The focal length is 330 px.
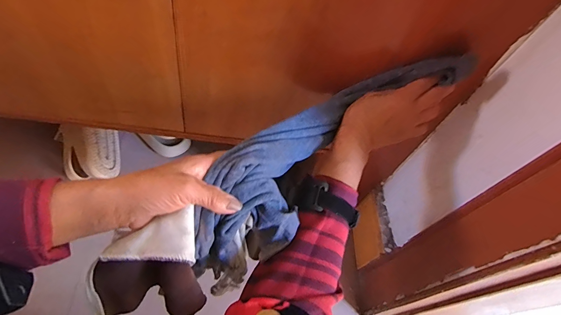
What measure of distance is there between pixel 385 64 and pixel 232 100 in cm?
20.4

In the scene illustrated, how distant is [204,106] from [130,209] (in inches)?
8.64

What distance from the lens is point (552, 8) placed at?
1.112 ft

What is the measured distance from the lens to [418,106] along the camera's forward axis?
0.401 metres

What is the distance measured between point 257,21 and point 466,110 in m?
0.308

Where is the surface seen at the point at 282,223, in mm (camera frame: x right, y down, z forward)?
(2, 66, 326)

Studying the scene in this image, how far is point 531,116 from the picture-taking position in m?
0.344

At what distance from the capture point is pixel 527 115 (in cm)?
35.0

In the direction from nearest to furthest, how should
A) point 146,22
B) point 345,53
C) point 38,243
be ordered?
point 38,243
point 146,22
point 345,53

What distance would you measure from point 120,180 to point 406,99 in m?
0.323

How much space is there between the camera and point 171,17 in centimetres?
34.6

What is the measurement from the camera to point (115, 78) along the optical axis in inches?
16.34

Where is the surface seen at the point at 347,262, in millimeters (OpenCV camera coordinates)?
(148, 230, 721)

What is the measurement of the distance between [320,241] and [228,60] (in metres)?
0.235

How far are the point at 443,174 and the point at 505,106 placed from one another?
133mm

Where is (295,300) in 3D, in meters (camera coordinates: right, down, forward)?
(0.014, 0.130, 0.298)

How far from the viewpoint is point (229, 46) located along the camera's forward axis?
1.239ft

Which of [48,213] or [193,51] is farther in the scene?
[193,51]

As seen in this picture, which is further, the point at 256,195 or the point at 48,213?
the point at 256,195

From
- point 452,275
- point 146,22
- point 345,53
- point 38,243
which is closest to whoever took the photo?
point 38,243

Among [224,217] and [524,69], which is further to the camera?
[524,69]

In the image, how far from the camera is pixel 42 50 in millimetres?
386

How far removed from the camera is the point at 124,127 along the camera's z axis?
504mm
